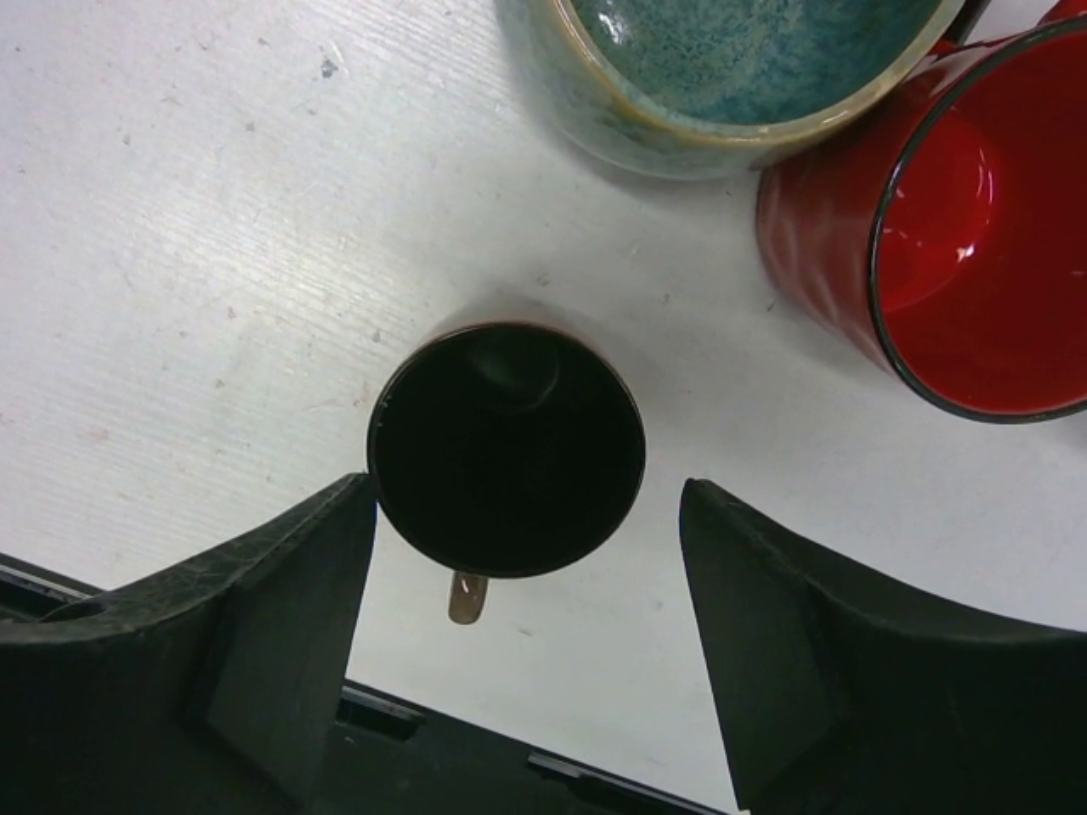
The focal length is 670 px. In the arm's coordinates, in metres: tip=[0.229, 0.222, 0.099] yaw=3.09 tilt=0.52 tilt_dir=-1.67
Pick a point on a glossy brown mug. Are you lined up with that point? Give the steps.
Glossy brown mug: at (506, 437)
Spot straight below the gripper: (523, 372)
Offset right in the picture: about -0.005 m
Offset up in the picture: about -0.019 m
Picture right, in the arm's axes = (cos(yaw), sin(yaw)) = (cos(3.09), sin(3.09)) = (-0.999, 0.052)
Picture up, in the arm's axes = (-sin(yaw), cos(yaw)) = (-0.052, -0.999)
Move = offset right * picture right + offset up * picture up = -0.005 * (-0.999, 0.052) + (-0.019) * (-0.052, -0.999) = (0.006, 0.019) m
Goal = tip + move = (0.229, 0.222) + (0.006, 0.019) = (0.235, 0.241) m
Distance to move = sqrt(0.006^2 + 0.019^2) = 0.01992 m
Lined up (within 0.02 m)? 0.01992 < 0.02, so yes
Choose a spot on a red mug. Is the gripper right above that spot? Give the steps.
Red mug: at (926, 230)
Spot straight below the gripper: (523, 372)
Offset right in the picture: about 0.135 m
Offset up in the picture: about 0.049 m
Picture right, in the arm's axes = (cos(yaw), sin(yaw)) = (cos(3.09), sin(3.09)) = (-0.999, 0.052)
Picture up, in the arm's axes = (-sin(yaw), cos(yaw)) = (-0.052, -0.999)
Move = offset right * picture right + offset up * picture up = 0.135 * (-0.999, 0.052) + 0.049 * (-0.052, -0.999) = (-0.137, -0.042) m
Goal = tip + move = (0.229, 0.222) + (-0.137, -0.042) = (0.092, 0.180) m
Distance to move = sqrt((-0.137)^2 + (-0.042)^2) = 0.143 m
Lined up (within 0.02 m)? 0.143 >= 0.02, so no
